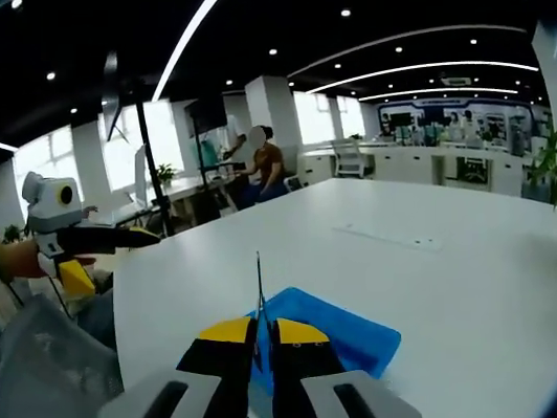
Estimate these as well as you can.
### Between the surface at (348, 132) and the surface at (139, 180), what's the distance? No need to be exact.
19 ft

### What distance is the surface at (177, 214) from the camera at? No need to be exact.
9 ft

### how far between the surface at (423, 123) and the surface at (312, 174)
No need to be exact.
11 ft

### Looking at this photo, is the surface at (232, 136) farther from the camera than the surface at (312, 174)?
no

### What's the camera's distance to the surface at (348, 132)? No need to be exact.
19 ft

### Is it the surface at (117, 315) or the surface at (139, 180) that's closer to the camera?
the surface at (117, 315)

